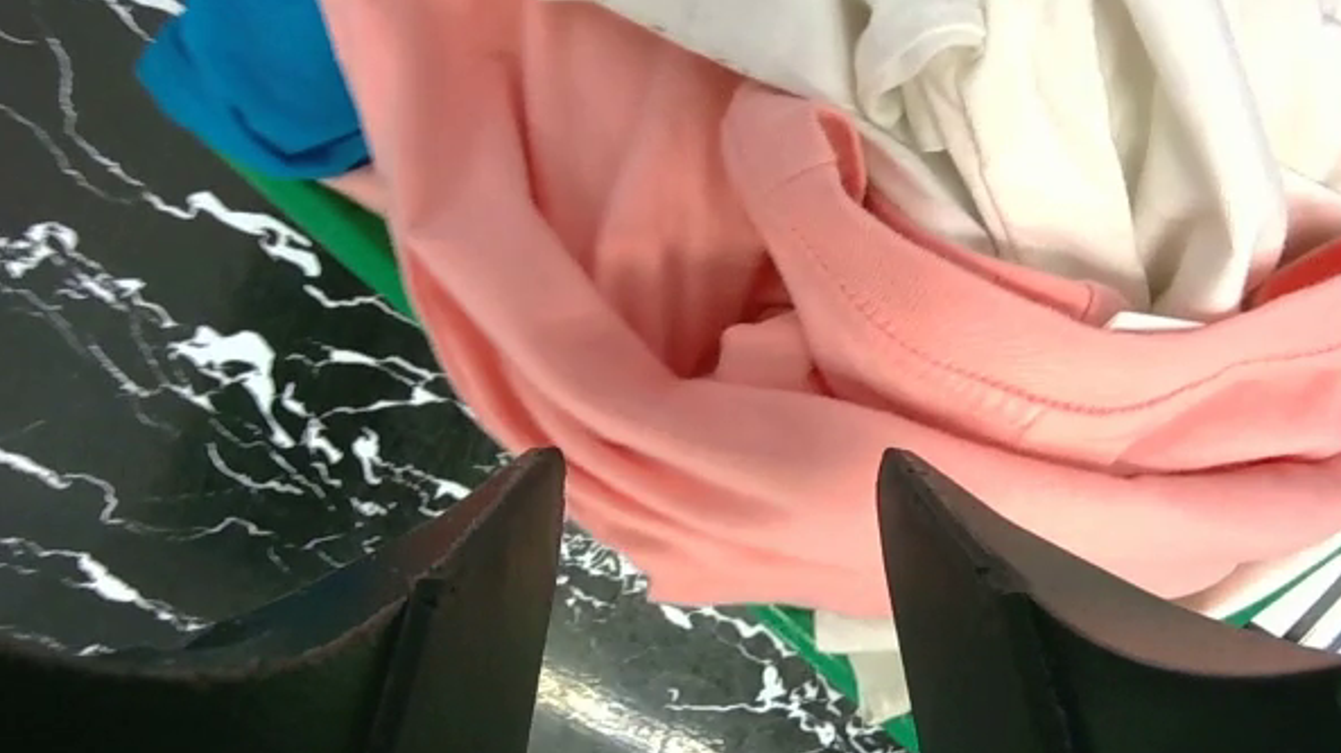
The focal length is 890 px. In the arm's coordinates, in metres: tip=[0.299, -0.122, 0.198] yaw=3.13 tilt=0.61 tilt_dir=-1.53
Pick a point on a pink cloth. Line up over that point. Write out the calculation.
Pink cloth: pixel (661, 286)
Where the gripper would land: (725, 414)
Offset right in the picture ~ -0.015 m
Offset up in the picture ~ 0.022 m
Picture right, in the arm's axes = (cos(yaw), sin(yaw)) = (cos(3.13), sin(3.13)) = (-1.000, 0.012)
Picture up, in the arm's axes = (-sin(yaw), cos(yaw)) = (-0.012, -1.000)
Move = offset right * picture right + offset up * picture up = -0.015 * (-1.000, 0.012) + 0.022 * (-0.012, -1.000) = (0.015, -0.022) m
Goal = tip + move = (0.299, -0.122) + (0.015, -0.022) = (0.314, -0.144) m
Length of the move = sqrt(0.015**2 + (-0.022)**2) = 0.027 m
Lined up before the move (within 0.02 m)? 0.027 >= 0.02, so no
